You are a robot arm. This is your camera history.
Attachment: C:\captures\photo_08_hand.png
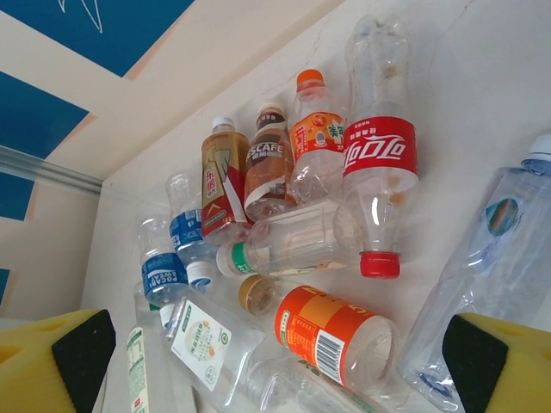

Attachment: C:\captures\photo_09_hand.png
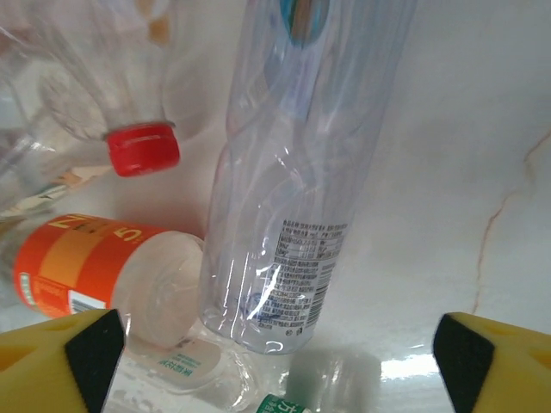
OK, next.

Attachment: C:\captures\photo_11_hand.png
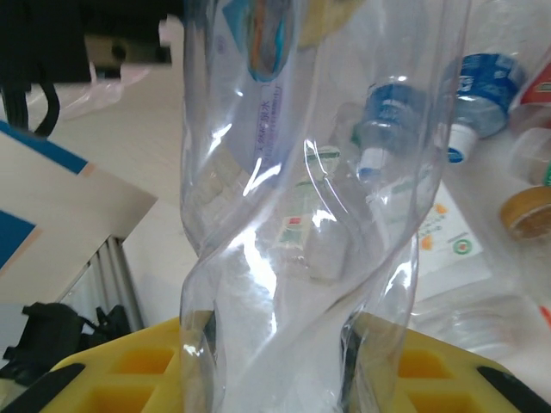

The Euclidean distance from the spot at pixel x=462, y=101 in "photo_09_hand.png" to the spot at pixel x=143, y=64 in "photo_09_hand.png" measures 0.137 m.
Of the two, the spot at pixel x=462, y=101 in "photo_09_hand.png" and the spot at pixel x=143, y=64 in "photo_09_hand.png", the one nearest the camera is the spot at pixel x=462, y=101 in "photo_09_hand.png".
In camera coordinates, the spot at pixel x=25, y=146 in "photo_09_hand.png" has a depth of 0.158 m.
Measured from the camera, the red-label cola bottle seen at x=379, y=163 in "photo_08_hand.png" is 0.264 m away.
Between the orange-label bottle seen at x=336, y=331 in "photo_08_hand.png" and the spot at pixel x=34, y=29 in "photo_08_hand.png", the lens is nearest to the orange-label bottle seen at x=336, y=331 in "photo_08_hand.png".
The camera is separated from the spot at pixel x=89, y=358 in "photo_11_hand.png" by 0.065 m.
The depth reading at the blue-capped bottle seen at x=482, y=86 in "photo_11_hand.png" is 0.275 m.
